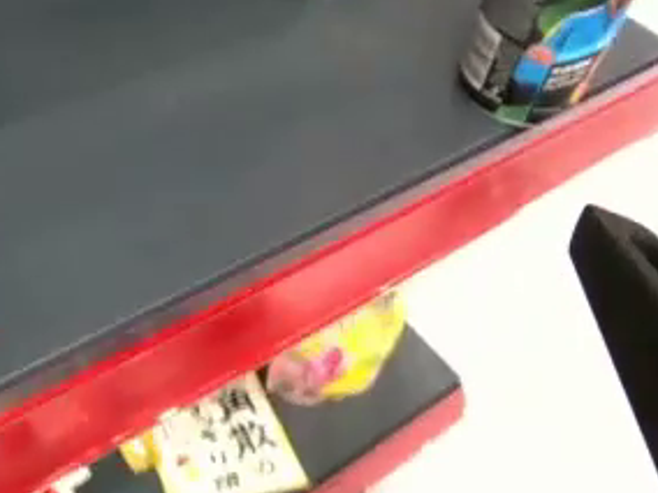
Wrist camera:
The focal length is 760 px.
I'd like the distance from the camera to the point at (x=84, y=341). [inches]

11.6 inches

Where along the depth axis is the point at (x=244, y=334), counting from the camera? [inches]

13.0 inches

So how far is the point at (x=471, y=84) from the point at (x=84, y=341)? [inches]

10.1 inches

the camera and the point at (x=575, y=112) more than 20 inches apart?

No

The point at (x=471, y=84) closer than the point at (x=635, y=200)?

Yes

Please tell me whether the point at (x=309, y=318) or the point at (x=225, y=452) is farther from the camera.

The point at (x=225, y=452)

How far do you reckon the point at (x=225, y=452) is from the point at (x=309, y=318)? [inches]

15.0 inches

For the log: distance between the point at (x=575, y=112) and the point at (x=635, y=200)? [inches]

57.8 inches

